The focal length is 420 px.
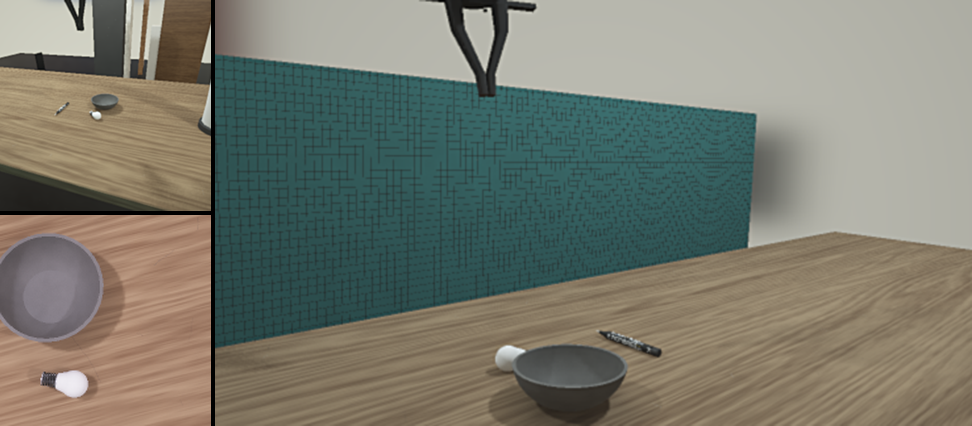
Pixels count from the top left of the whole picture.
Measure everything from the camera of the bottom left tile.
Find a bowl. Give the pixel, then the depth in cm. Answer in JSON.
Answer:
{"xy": [47, 287], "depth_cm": 39.9}

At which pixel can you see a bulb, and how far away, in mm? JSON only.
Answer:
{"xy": [66, 382], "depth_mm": 359}

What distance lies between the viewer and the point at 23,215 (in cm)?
42.1

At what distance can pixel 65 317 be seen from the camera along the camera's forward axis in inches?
15.44

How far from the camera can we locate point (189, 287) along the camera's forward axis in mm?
405

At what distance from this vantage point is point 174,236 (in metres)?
0.417
